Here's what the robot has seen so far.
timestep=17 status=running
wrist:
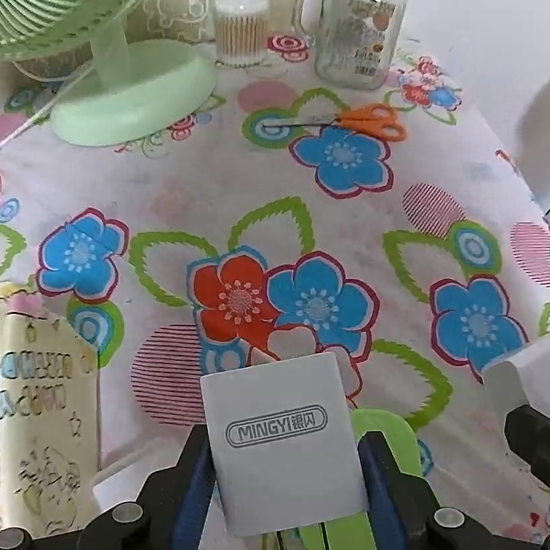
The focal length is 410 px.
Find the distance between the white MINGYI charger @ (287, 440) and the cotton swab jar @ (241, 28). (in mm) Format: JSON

{"result_mm": 393}

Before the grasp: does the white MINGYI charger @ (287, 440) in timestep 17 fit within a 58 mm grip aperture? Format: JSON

{"result": true}

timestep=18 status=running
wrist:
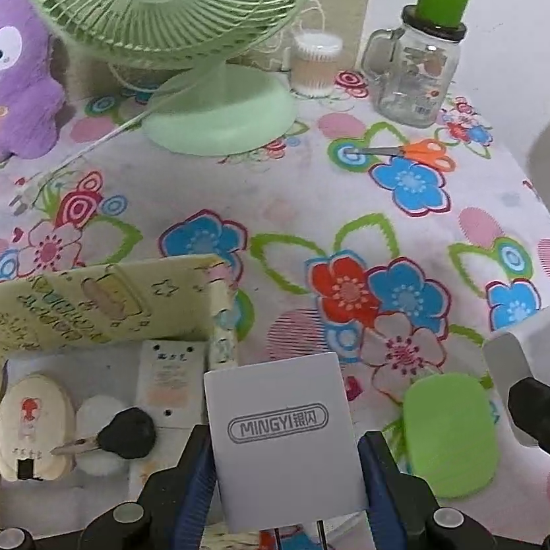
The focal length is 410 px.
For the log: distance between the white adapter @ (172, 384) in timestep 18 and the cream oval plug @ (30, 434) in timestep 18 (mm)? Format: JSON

{"result_mm": 111}

